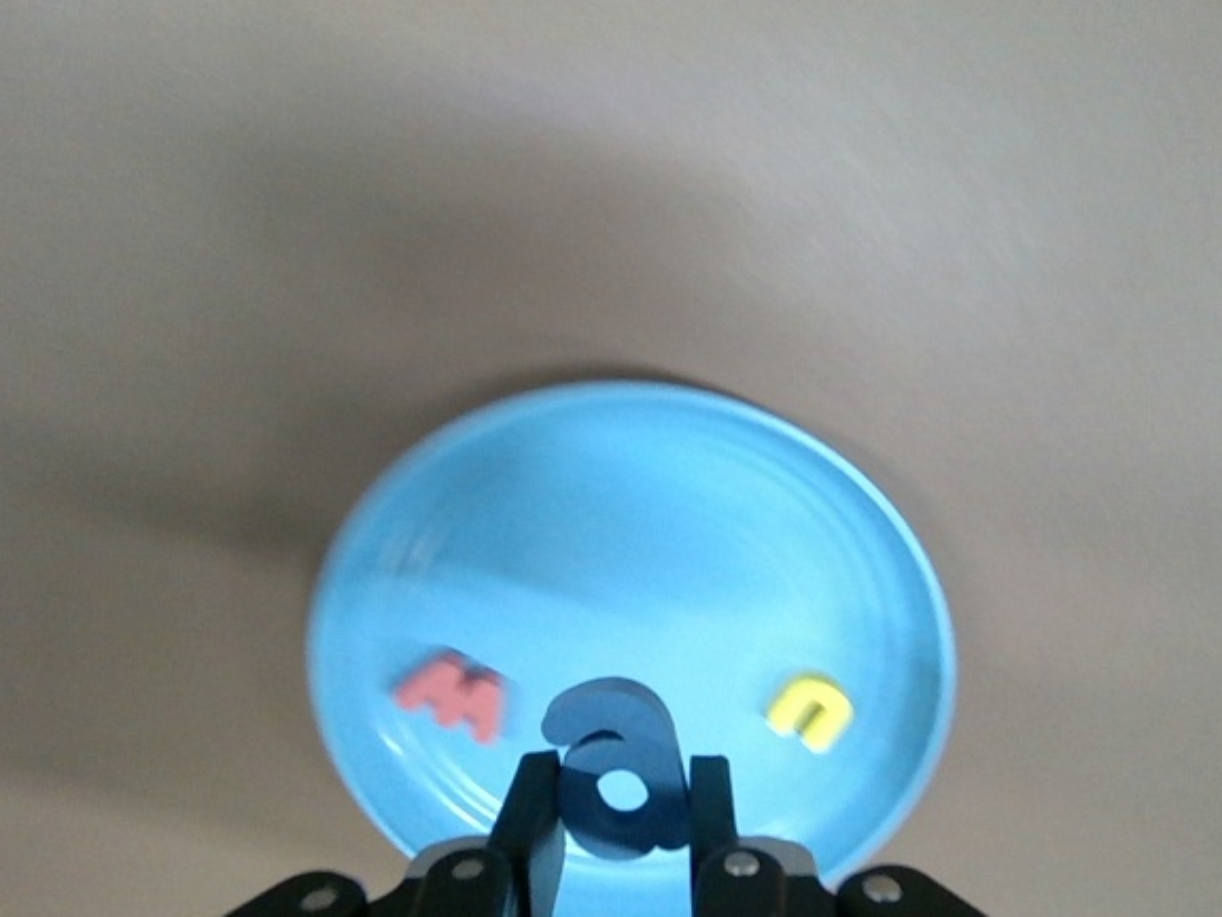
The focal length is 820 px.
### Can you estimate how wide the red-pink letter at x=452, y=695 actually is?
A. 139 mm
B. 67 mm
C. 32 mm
C

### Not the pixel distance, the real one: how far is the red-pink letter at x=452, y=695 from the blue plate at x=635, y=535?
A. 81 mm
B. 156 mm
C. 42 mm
A

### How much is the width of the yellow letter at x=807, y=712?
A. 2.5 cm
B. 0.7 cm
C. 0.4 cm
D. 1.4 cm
A

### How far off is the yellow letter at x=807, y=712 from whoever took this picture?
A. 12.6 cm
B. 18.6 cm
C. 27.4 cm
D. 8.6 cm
C

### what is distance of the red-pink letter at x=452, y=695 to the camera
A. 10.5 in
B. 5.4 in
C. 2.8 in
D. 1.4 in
A

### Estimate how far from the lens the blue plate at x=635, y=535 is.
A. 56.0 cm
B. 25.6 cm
B

